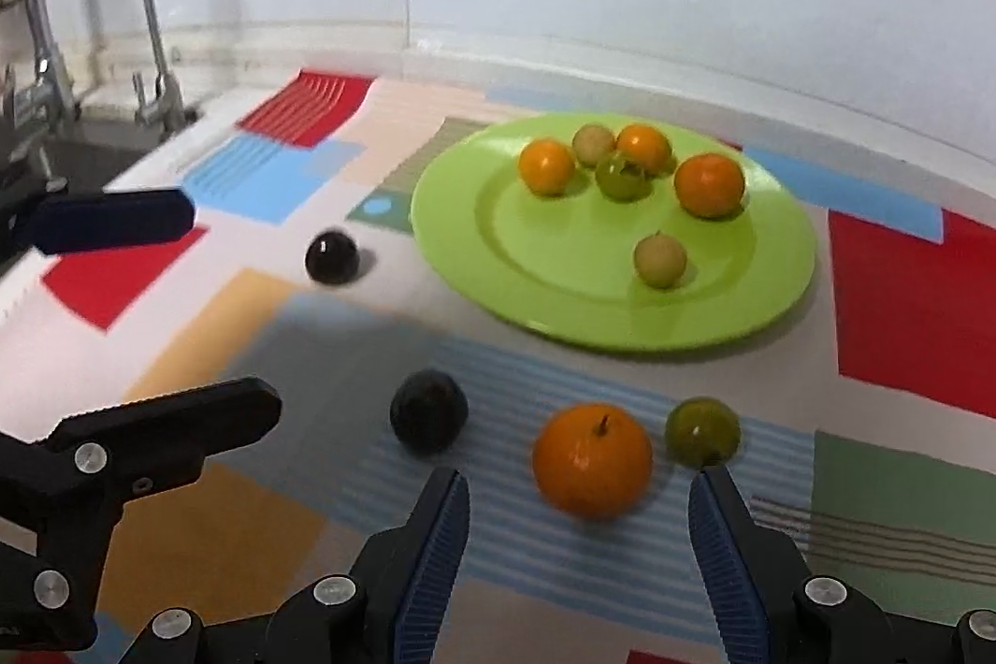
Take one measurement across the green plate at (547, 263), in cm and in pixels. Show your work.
Actual span ~ 21.2 cm
Opposite edges: (413, 192), (813, 272)
Apparent span = sqrt((813 - 413)**2 + (272 - 192)**2) = 408 px
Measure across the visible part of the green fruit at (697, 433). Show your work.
Actual span ~ 2.8 cm
Opposite edges: (665, 433), (741, 433)
Apparent span = 741 - 665 = 76 px
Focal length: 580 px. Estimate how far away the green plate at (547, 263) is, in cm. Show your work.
Distance from the camera = focal length * actual span / apparent span = 580 * 21.2 / 408 = 30.1 cm
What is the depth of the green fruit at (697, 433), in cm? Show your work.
Distance from the camera = focal length * actual span / apparent span = 580 * 2.8 / 76 = 21.4 cm
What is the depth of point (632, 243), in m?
0.303
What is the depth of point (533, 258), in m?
0.285
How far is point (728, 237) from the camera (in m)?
0.310
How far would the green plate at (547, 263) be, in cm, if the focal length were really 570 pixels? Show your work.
Distance from the camera = focal length * actual span / apparent span = 570 * 21.2 / 408 = 29.6 cm
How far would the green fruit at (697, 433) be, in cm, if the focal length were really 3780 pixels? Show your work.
Distance from the camera = focal length * actual span / apparent span = 3780 * 2.8 / 76 = 139.3 cm
